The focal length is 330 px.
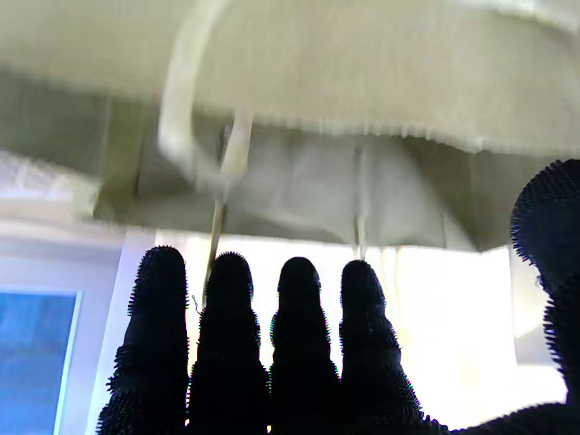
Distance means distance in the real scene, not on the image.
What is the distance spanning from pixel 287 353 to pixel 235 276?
2.8 cm

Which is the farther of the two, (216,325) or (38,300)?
(38,300)

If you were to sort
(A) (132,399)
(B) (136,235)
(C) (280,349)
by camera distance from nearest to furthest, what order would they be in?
(A) (132,399)
(C) (280,349)
(B) (136,235)

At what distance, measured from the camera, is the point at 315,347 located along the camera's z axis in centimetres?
9.7

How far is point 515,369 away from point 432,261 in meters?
0.273

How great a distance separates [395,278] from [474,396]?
0.245 metres

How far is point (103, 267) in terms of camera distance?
13.76 inches

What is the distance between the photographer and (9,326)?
0.300 meters

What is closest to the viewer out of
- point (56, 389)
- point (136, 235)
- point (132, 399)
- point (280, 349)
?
point (132, 399)

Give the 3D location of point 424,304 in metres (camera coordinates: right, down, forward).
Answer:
(0.241, 0.157, 0.583)

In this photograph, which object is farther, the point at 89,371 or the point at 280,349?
the point at 89,371

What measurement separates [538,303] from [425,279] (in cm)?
28.8

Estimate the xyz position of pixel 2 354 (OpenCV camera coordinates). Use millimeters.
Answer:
(-252, 120, 292)

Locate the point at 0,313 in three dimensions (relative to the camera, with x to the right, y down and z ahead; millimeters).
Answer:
(-260, 87, 300)

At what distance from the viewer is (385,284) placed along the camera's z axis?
56.7 cm

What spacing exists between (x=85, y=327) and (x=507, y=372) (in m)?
0.709

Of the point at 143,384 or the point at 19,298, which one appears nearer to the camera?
the point at 143,384

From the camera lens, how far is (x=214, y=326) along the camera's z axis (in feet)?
0.303

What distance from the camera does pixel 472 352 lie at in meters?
0.594

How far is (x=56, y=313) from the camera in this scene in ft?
1.042

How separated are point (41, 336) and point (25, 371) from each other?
0.101 feet

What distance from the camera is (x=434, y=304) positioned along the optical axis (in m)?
0.593

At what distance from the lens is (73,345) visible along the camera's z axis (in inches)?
12.40
